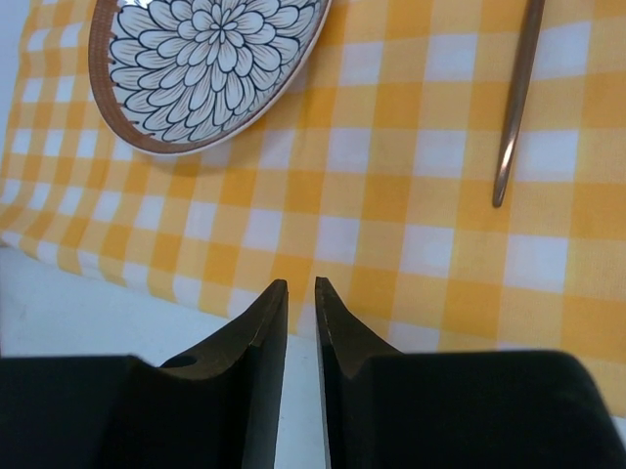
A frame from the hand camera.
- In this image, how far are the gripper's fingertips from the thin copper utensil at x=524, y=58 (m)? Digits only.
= 0.161
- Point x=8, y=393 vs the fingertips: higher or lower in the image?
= Lower.
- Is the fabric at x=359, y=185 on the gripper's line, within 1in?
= Nope.
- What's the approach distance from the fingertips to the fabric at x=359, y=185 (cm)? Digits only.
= 8.4
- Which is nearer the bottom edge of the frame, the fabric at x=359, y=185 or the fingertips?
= The fingertips.
